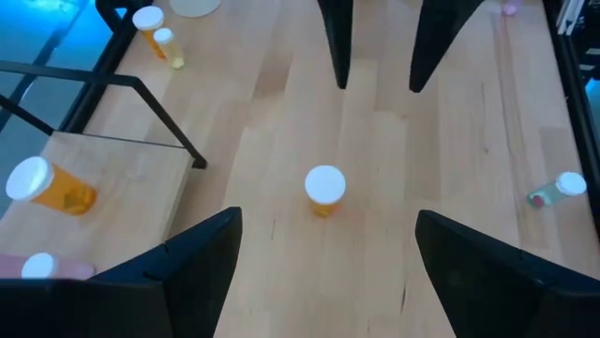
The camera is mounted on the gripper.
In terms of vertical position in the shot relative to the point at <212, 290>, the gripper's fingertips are further up.
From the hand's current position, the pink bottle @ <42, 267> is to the left.
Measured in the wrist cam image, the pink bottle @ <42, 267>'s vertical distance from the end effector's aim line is 11.7 centimeters down.
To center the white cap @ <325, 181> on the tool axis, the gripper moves 1.5 centimeters right and 7.0 centimeters down.
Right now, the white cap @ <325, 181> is 22.8 centimeters from the gripper tips.
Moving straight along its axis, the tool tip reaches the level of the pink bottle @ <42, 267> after 12.7 centimeters.
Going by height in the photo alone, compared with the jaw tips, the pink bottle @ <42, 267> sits lower.
